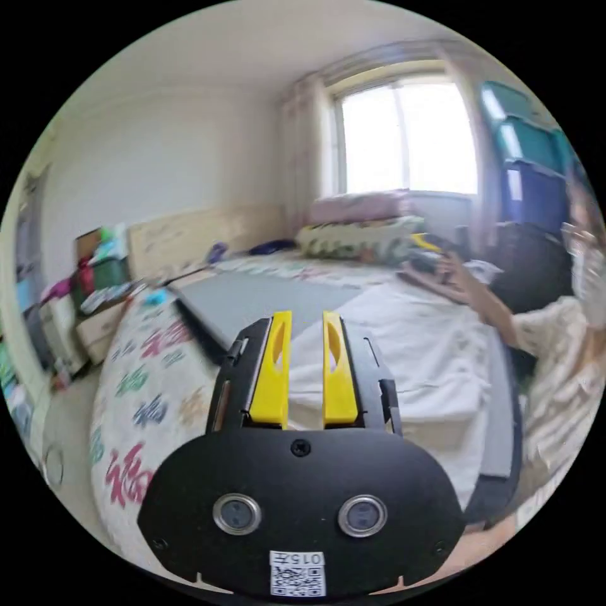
Input: Report the depth value at the spot at pixel (x=182, y=203). Measure in feet. Just the number.
Output: 7.0
Input: If I'm looking through this camera, how far away is the spot at pixel (x=199, y=398), in feet? Just the number.
Output: 1.3
Input: Which is closer to where the photo was taken from, the spot at pixel (x=167, y=380) or the spot at pixel (x=177, y=224)?
Output: spot at pixel (x=167, y=380)
Input: How far is the spot at pixel (x=182, y=203) from the spot at pixel (x=199, y=398), in feet? Just the number.
Output: 10.0
Input: Which object has the greater depth, the spot at pixel (x=206, y=248) or the spot at pixel (x=382, y=300)?
Output: spot at pixel (x=206, y=248)
Input: what depth is the spot at pixel (x=355, y=277) at
Measure in feet. Just the number.
Output: 4.0
